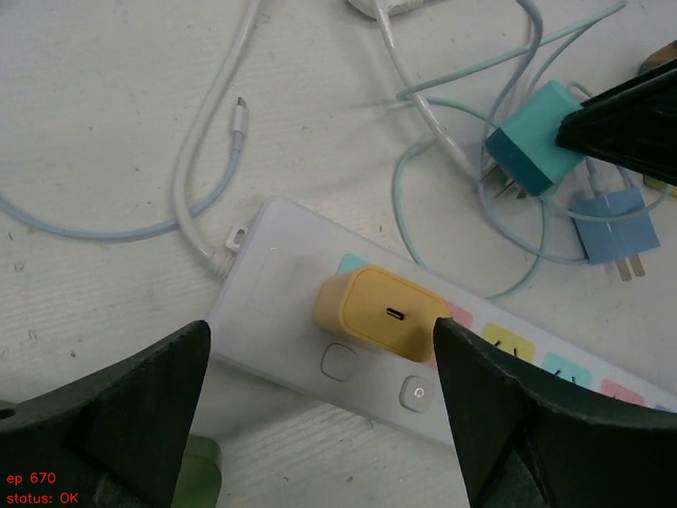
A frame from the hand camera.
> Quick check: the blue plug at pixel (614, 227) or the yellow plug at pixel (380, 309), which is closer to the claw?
yellow plug
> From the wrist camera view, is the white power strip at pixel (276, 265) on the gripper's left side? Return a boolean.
True
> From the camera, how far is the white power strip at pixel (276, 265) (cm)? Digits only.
18.4
